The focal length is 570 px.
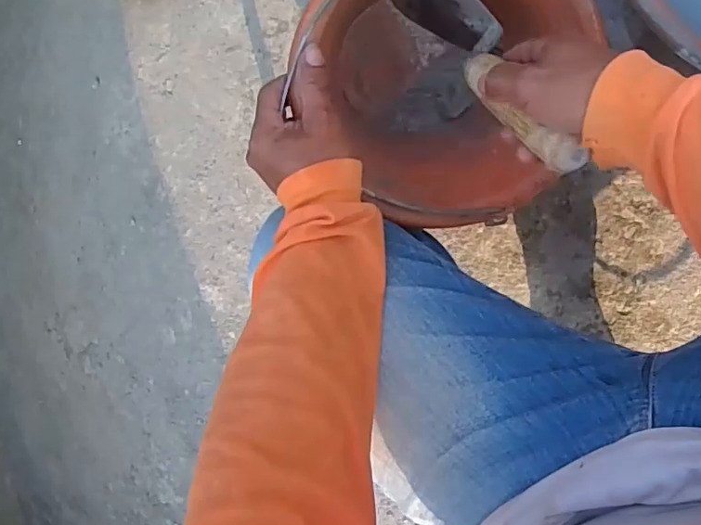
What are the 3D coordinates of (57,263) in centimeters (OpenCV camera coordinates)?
(-57.8, -2.1, 100.1)

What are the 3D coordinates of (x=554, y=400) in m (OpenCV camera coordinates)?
(0.130, 0.089, 0.341)

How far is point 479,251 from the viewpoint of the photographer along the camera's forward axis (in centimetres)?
62.3

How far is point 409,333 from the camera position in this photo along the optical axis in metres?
0.387

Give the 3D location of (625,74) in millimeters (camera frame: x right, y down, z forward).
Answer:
(125, -97, 244)

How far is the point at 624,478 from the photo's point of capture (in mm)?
268

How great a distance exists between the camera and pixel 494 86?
1.021ft

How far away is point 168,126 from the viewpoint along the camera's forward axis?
79.7 cm

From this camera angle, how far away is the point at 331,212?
14.51 inches

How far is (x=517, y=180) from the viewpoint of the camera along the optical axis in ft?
1.534

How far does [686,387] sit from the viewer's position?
290 millimetres

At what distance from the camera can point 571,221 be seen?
0.565 metres
